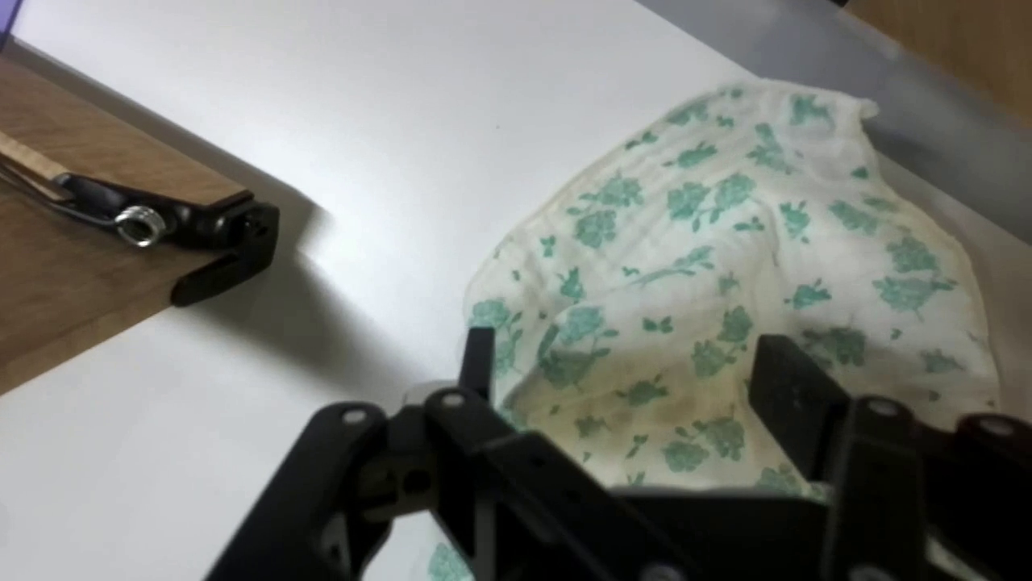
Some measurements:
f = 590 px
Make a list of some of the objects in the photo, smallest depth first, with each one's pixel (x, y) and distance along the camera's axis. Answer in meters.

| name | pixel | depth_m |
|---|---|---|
| brown wooden board | [68, 286] | 0.154 |
| white floral cloth | [628, 314] | 0.169 |
| black clamp | [238, 225] | 0.186 |

